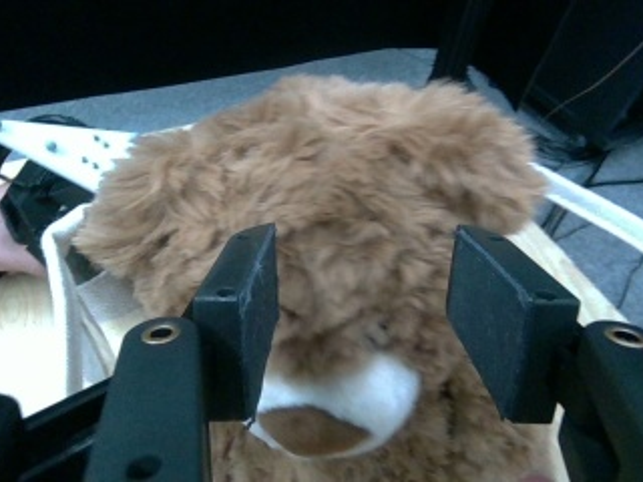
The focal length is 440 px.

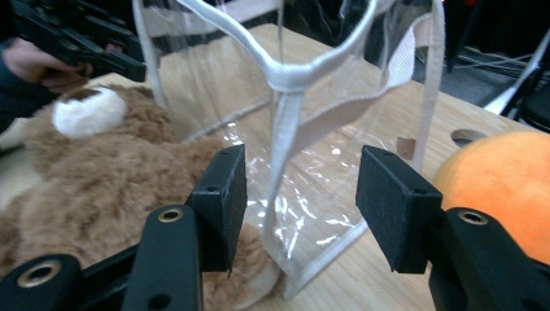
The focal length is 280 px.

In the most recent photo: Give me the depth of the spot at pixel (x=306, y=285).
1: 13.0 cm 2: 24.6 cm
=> 2
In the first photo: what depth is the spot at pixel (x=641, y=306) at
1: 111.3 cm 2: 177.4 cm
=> 1
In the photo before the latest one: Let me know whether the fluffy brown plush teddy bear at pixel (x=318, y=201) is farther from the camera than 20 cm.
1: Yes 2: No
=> 2
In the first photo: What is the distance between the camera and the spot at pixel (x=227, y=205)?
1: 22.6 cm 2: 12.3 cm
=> 2
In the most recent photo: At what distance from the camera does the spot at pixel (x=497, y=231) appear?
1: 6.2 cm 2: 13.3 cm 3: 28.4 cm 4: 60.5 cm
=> 1
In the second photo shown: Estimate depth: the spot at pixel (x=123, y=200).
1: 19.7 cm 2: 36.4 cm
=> 1
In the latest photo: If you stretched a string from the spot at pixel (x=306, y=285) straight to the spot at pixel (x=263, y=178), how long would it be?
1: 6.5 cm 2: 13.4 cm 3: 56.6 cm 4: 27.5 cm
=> 2
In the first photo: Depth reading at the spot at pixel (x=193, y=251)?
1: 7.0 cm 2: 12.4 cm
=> 2
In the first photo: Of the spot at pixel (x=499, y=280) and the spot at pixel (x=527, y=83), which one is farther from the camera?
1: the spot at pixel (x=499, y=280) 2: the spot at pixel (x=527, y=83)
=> 2
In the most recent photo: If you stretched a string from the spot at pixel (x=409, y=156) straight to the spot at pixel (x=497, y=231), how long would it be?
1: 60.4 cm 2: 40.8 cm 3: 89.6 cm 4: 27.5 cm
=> 4
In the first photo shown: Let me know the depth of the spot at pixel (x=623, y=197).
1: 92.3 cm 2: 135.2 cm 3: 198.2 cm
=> 2
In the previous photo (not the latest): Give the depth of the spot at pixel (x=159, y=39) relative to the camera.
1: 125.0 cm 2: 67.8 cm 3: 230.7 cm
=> 1
